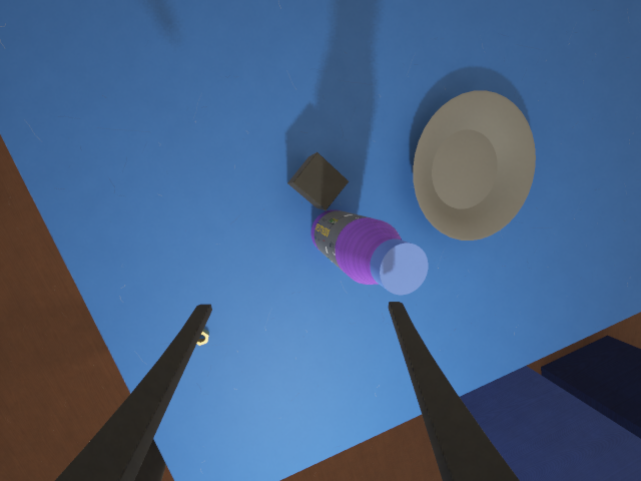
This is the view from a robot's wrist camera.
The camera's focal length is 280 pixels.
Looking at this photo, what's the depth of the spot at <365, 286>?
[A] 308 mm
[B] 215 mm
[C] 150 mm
A

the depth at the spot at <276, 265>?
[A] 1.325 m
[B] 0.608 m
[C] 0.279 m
C

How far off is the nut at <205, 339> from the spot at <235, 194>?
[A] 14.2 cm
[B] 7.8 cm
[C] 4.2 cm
A

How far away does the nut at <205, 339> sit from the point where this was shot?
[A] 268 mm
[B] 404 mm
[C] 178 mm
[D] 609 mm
A

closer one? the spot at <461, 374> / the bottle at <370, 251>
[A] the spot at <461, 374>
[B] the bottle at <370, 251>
B

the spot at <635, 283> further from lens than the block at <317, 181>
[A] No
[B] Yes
B

